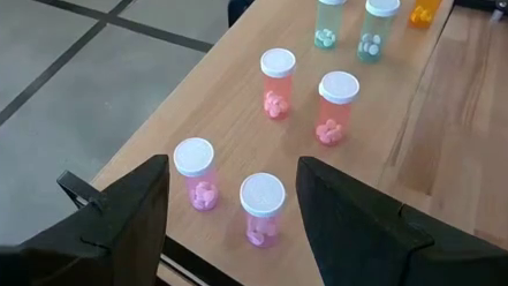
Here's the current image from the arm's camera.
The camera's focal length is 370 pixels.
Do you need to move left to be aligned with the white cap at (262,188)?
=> no
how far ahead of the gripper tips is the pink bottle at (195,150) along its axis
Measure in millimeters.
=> 122 millimeters
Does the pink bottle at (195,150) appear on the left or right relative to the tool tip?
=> left
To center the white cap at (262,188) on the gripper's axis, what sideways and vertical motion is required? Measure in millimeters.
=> 22 millimeters to the right, then 64 millimeters down
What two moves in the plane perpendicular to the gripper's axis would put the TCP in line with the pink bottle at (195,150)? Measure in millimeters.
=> 18 millimeters to the left, then 53 millimeters down
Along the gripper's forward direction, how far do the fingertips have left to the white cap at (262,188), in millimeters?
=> 95 millimeters
